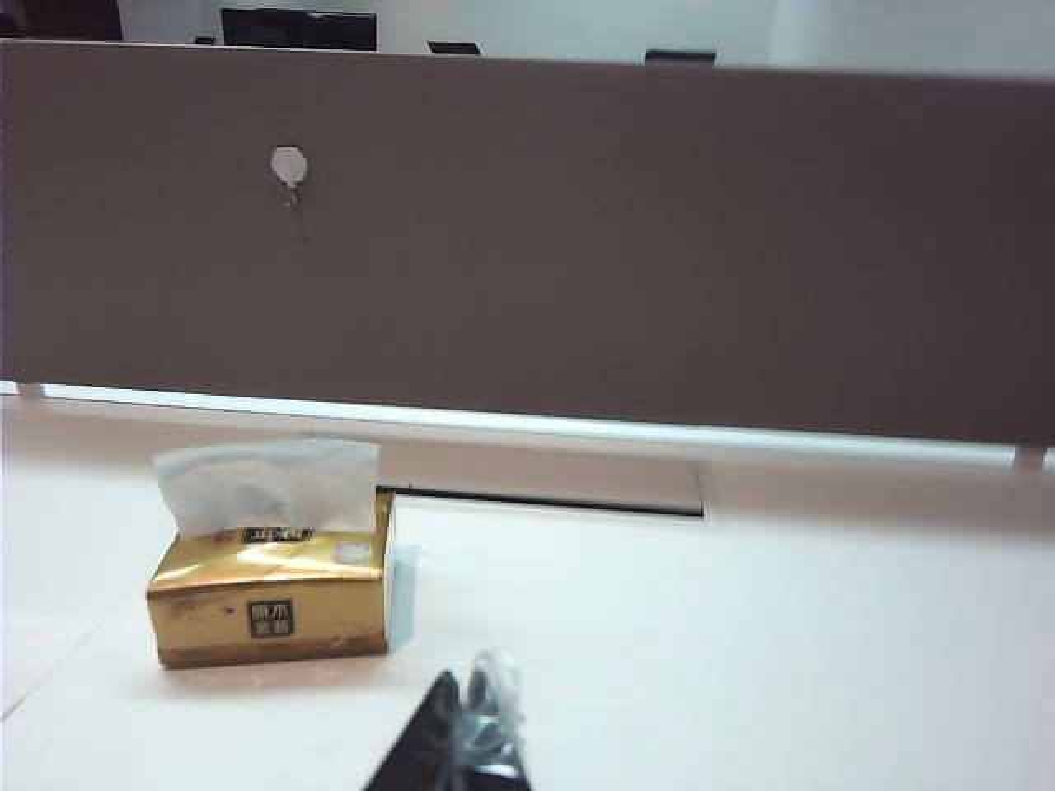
Relative to the tissue box at pixel 254,594, how far left/right, up/down and forward/back is the white tissue at pixel 314,485, using the camera's directions? Answer in m.
=> 0.022 m right, 0.058 m up and 0.041 m forward
Quick check: is the white tissue more than 0.07 m wide? Reply YES or NO.
=> NO
